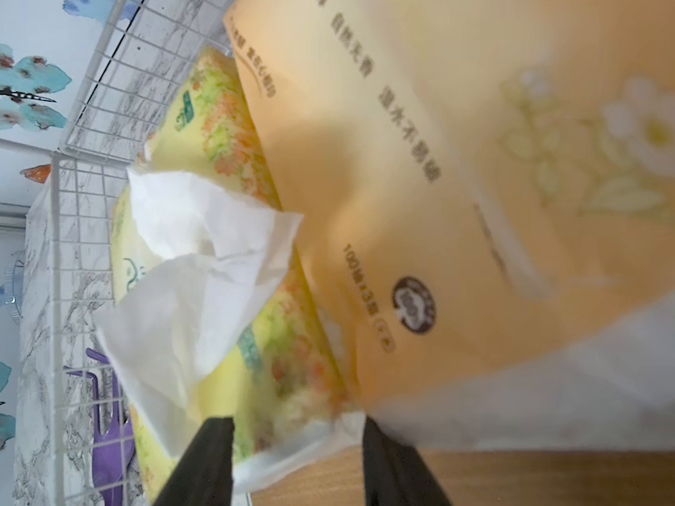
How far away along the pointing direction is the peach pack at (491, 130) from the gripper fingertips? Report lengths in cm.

0.6 cm

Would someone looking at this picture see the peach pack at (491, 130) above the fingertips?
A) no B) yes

B)

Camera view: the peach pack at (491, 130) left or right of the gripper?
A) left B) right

B)

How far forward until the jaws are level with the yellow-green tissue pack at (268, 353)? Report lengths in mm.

13 mm

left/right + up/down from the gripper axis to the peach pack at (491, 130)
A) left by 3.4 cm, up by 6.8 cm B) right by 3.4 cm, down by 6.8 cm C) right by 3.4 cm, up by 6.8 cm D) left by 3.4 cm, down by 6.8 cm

C)

